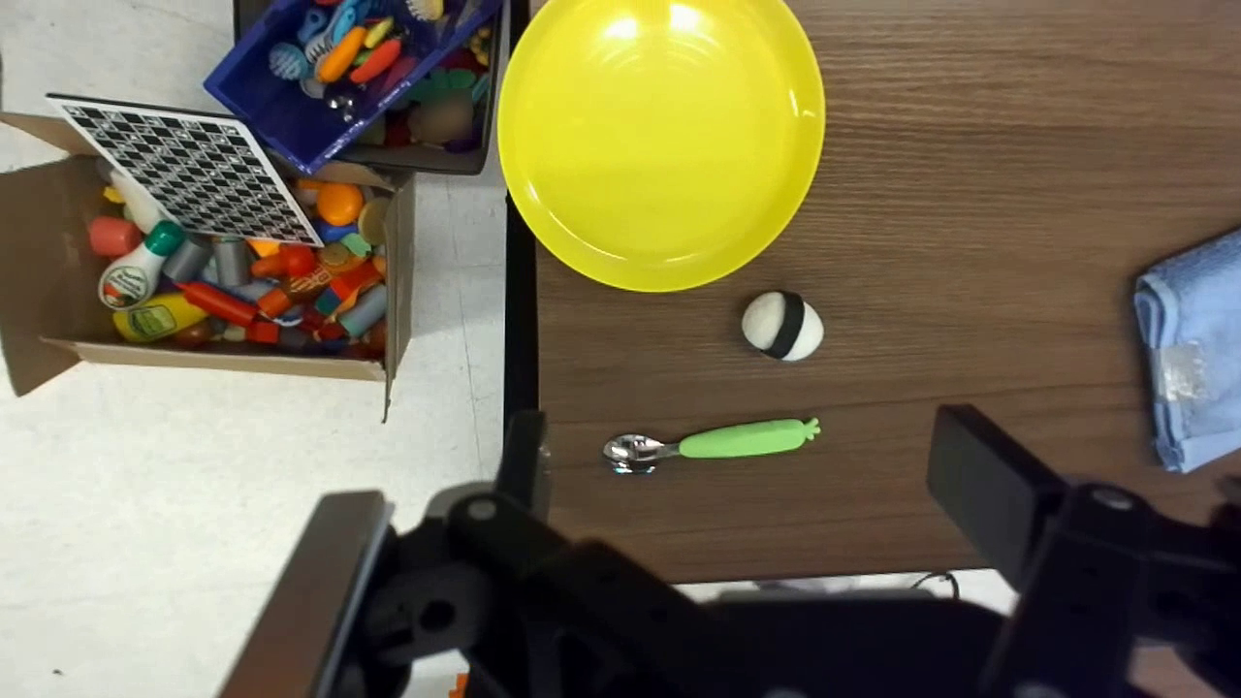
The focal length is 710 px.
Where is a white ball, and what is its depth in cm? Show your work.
Pixel: (766, 321)
Opposite edges: (747, 307), (820, 344)
Size in pixels = sqrt((820 - 747)**2 + (344 - 307)**2) = 82 px
Actual size ~ 5.0 cm
Depth = focal length * actual size / size in pixels = 710 * 5.0 / 82 = 43.3 cm
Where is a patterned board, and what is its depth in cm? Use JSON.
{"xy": [193, 171], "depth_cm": 81.1}
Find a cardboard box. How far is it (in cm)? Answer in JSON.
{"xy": [229, 361], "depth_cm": 95.8}
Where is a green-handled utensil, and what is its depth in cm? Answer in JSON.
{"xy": [747, 439], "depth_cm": 48.3}
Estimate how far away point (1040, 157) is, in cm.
42.7
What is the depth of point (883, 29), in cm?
39.0
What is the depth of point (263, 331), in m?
1.021
